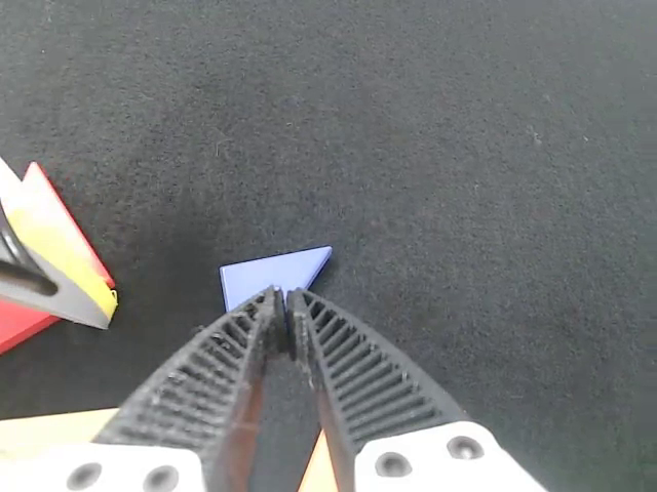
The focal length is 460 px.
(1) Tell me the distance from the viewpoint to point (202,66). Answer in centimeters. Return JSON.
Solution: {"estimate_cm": 24.7}
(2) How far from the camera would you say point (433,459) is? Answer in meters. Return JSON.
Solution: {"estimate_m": 0.075}
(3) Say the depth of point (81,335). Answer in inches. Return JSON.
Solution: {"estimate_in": 7.2}
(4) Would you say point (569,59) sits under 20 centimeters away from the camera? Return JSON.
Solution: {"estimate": false}
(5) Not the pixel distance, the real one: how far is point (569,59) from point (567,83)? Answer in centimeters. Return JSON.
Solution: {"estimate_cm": 1.9}
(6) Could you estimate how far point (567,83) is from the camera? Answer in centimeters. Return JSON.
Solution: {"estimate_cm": 26.0}
